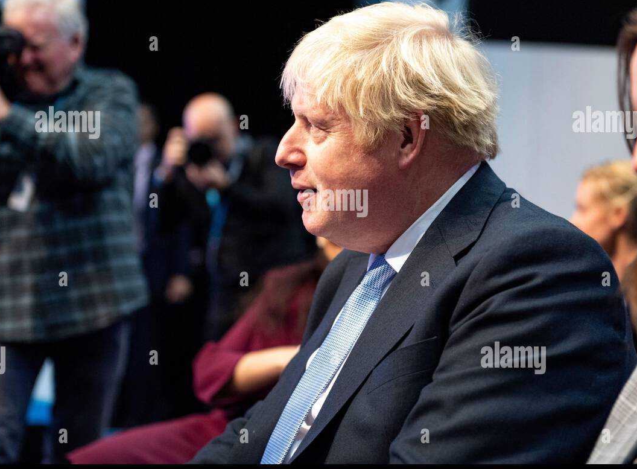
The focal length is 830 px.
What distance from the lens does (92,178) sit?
2.72 metres

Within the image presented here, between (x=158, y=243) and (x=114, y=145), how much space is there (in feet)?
6.77

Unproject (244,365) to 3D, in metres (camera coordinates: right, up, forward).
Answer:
(-0.20, -0.36, 2.28)

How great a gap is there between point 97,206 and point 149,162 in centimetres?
215

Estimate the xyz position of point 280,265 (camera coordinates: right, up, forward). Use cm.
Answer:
(-18, -15, 403)

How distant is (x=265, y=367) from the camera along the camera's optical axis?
223 cm

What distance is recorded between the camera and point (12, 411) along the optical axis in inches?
106

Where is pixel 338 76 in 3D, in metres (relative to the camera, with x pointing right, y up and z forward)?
(0.04, 0.28, 1.46)

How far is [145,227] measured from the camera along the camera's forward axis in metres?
4.86

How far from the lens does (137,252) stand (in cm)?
306

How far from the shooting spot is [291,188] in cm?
406

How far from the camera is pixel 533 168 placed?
4.37 m

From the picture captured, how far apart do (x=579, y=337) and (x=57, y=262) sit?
6.59 feet

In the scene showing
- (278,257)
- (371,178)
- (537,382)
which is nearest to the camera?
(537,382)

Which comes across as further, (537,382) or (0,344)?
(0,344)

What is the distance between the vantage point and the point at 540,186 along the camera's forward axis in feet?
14.2

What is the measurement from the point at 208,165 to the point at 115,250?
58.6 inches

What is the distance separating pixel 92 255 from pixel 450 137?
171cm

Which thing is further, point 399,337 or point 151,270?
point 151,270

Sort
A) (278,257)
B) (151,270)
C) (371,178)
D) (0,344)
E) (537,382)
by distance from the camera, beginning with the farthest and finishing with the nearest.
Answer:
(151,270) → (278,257) → (0,344) → (371,178) → (537,382)

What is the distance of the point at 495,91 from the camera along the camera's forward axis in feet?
5.18

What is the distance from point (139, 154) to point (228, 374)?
3158 mm

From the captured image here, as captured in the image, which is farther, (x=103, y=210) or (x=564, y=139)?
(x=564, y=139)
